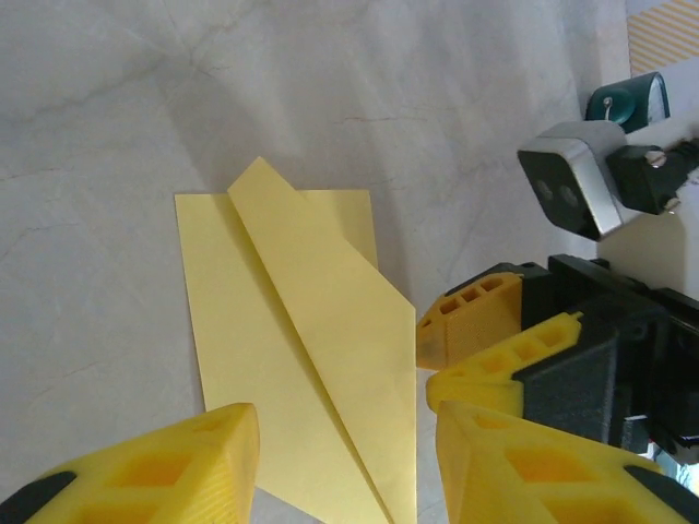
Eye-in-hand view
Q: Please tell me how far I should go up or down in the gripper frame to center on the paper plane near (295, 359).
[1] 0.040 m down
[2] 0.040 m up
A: [1]
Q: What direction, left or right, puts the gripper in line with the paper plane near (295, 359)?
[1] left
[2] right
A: [1]
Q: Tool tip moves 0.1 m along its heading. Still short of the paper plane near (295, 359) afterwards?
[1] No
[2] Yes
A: [1]
